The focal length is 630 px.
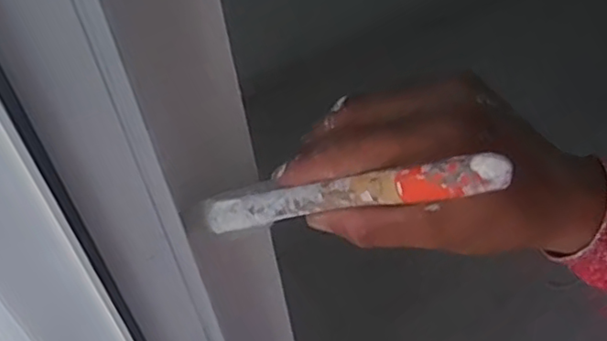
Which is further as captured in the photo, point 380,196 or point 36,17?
point 380,196

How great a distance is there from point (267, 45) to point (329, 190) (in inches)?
11.93

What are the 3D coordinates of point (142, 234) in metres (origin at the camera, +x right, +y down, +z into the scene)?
(-0.069, 0.028, 0.289)

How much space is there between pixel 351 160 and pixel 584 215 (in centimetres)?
11.2

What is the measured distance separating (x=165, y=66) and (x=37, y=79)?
0.259 feet

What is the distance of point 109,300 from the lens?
285 mm

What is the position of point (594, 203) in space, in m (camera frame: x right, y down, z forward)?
(0.135, 0.015, 0.274)

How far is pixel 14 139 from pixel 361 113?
131mm

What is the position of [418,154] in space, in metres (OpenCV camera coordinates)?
(0.048, -0.007, 0.253)

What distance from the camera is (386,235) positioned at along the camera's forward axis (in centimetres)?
28.0

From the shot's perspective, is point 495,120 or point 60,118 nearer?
point 60,118

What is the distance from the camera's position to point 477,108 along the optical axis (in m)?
0.262

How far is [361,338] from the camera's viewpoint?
53.60 inches

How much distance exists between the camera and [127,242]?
0.287 meters

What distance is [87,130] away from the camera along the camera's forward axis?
0.248m

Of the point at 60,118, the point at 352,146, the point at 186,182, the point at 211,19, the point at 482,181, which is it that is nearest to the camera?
the point at 482,181

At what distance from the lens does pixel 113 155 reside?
10.22 inches

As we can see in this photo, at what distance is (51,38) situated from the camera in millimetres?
222

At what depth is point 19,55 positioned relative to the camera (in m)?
0.220

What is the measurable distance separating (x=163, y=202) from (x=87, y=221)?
0.105 ft

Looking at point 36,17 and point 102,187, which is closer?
point 36,17

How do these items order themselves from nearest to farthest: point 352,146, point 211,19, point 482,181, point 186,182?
point 482,181
point 352,146
point 211,19
point 186,182

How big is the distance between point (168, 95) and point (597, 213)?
0.208 meters
